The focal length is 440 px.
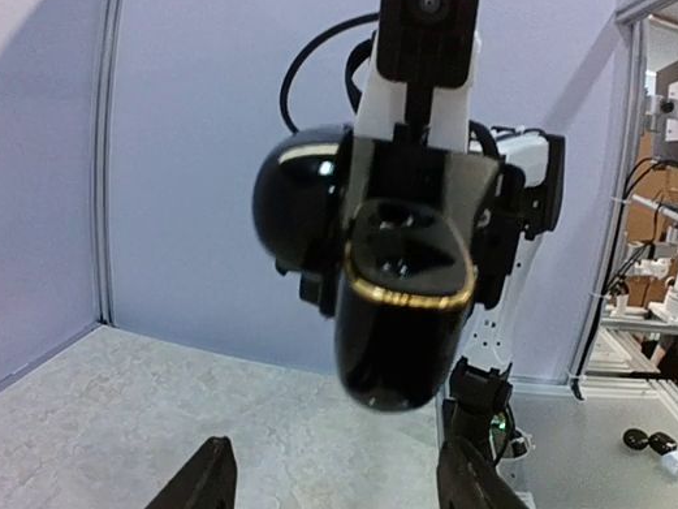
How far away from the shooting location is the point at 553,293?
30.45 inches

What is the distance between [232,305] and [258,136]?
0.339 metres

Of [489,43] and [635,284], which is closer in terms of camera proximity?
[489,43]

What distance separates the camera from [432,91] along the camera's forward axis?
0.538 feet

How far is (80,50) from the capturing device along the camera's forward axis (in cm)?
70.3

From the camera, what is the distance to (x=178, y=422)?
60.9 cm

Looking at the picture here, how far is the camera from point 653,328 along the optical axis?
3.512 ft

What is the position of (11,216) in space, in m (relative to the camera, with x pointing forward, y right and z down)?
(0.615, -0.561, -0.058)

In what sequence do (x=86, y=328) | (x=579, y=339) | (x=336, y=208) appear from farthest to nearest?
1. (x=86, y=328)
2. (x=579, y=339)
3. (x=336, y=208)

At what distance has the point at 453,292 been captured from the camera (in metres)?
0.067

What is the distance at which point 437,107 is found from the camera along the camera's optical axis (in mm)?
169

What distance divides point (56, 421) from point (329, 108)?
26.94 inches

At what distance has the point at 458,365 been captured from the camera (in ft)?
1.918

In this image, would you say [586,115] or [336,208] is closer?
[336,208]

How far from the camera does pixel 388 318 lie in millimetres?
65

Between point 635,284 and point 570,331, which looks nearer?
point 570,331

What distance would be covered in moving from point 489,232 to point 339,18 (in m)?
0.673

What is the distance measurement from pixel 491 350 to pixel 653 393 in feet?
1.760

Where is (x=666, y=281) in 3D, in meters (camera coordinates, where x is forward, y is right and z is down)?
(1.153, 1.047, 0.100)

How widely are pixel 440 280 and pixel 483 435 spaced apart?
624 mm

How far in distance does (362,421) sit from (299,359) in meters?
0.245

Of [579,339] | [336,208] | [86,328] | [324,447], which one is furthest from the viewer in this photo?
[86,328]

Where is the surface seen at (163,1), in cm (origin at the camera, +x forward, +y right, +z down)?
(74.2, -35.4, -50.3)
